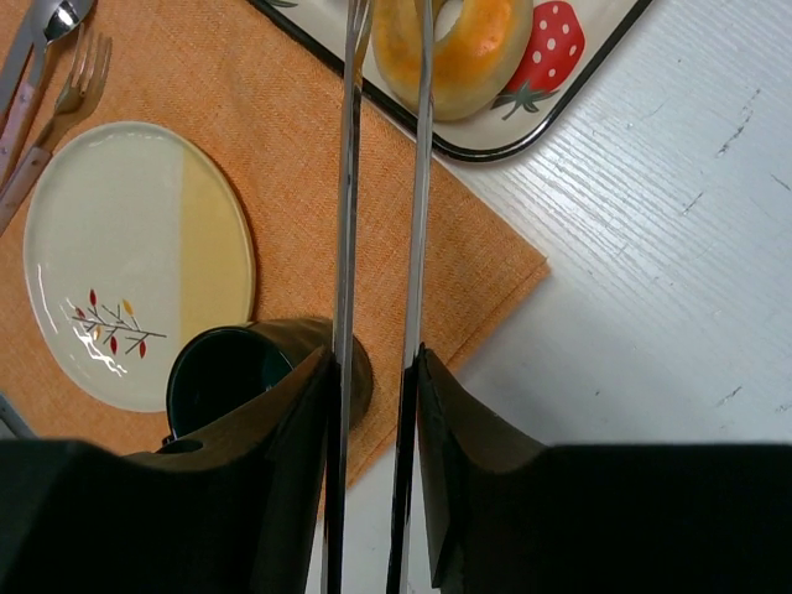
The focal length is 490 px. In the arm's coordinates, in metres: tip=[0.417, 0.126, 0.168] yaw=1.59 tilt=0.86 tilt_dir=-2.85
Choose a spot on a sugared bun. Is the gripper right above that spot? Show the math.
Sugared bun: pixel (479, 55)
Where the gripper would land: (453, 320)
Gap right in the image ~ 0.015 m
Gap up in the image ~ 0.133 m
Image right, in the arm's axes = (cos(yaw), sin(yaw)) = (cos(1.59), sin(1.59)) = (-0.019, 1.000)
Image up, in the arm's axes = (-sin(yaw), cos(yaw)) = (-1.000, -0.019)
Move = gap right * image right + gap up * image up = 0.015 * (-0.019, 1.000) + 0.133 * (-1.000, -0.019) = (-0.133, 0.012) m
Target = tip + move = (0.417, 0.126) + (-0.133, 0.012) = (0.284, 0.138) m
Length of the move = sqrt((-0.133)**2 + 0.012**2) = 0.134 m
Lined up (within 0.02 m)? 0.134 >= 0.02, so no
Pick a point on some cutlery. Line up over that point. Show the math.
Cutlery: pixel (83, 87)
Where the gripper would land: (453, 320)
Gap right in the image ~ -0.281 m
Gap up in the image ~ 0.160 m
Image right, in the arm's axes = (cos(yaw), sin(yaw)) = (cos(1.59), sin(1.59)) = (-0.019, 1.000)
Image up, in the arm's axes = (-sin(yaw), cos(yaw)) = (-1.000, -0.019)
Move = gap right * image right + gap up * image up = -0.281 * (-0.019, 1.000) + 0.160 * (-1.000, -0.019) = (-0.155, -0.284) m
Target = tip + move = (0.417, 0.126) + (-0.155, -0.284) = (0.262, -0.158) m
Length of the move = sqrt((-0.155)**2 + (-0.284)**2) = 0.324 m
Already lined up (within 0.02 m)? 0.324 >= 0.02, so no
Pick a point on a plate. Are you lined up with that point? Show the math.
Plate: pixel (139, 250)
Where the gripper would land: (453, 320)
Gap right in the image ~ -0.234 m
Gap up in the image ~ 0.041 m
Image right, in the arm's axes = (cos(yaw), sin(yaw)) = (cos(1.59), sin(1.59)) = (-0.019, 1.000)
Image up, in the arm's axes = (-sin(yaw), cos(yaw)) = (-1.000, -0.019)
Move = gap right * image right + gap up * image up = -0.234 * (-0.019, 1.000) + 0.041 * (-1.000, -0.019) = (-0.037, -0.235) m
Target = tip + move = (0.417, 0.126) + (-0.037, -0.235) = (0.380, -0.109) m
Length of the move = sqrt((-0.037)**2 + (-0.235)**2) = 0.238 m
Lined up (within 0.02 m)? 0.238 >= 0.02, so no
